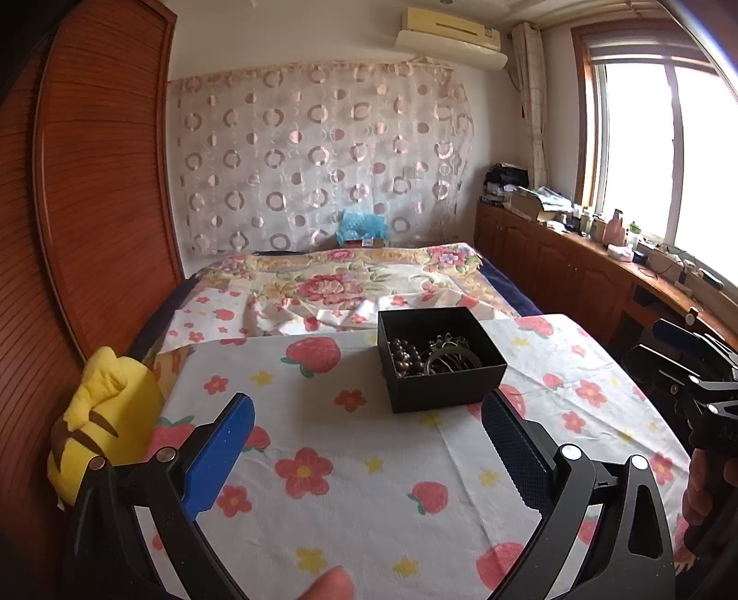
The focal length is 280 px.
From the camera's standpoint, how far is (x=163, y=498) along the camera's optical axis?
4.3 cm

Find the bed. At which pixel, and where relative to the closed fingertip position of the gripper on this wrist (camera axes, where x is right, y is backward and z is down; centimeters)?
(332, 281), offset (-15.6, -109.4, -17.5)

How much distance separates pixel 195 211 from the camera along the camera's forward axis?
1.78 metres

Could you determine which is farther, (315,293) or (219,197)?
(219,197)

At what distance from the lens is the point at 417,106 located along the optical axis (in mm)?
1671

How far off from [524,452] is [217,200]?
7.410ft

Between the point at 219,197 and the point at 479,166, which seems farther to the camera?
the point at 479,166

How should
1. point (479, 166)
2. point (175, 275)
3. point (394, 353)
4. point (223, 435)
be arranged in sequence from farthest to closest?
point (479, 166) → point (175, 275) → point (394, 353) → point (223, 435)

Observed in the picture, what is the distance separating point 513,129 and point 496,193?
0.68 m

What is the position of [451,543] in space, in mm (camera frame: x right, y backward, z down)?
(69, -170, 190)

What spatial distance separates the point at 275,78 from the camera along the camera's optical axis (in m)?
1.41

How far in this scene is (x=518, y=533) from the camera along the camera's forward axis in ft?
0.55

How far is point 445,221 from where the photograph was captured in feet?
7.09

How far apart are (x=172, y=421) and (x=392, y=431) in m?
0.26

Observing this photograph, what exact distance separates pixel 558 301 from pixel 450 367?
4.814 feet

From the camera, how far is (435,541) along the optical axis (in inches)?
6.86

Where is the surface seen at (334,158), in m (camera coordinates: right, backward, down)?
(-0.246, -1.821, -1.120)

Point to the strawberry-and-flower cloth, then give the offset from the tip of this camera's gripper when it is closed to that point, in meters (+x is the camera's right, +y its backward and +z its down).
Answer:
(350, 484), offset (-0.017, -0.095, 0.120)

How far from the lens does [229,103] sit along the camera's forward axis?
4.680 feet
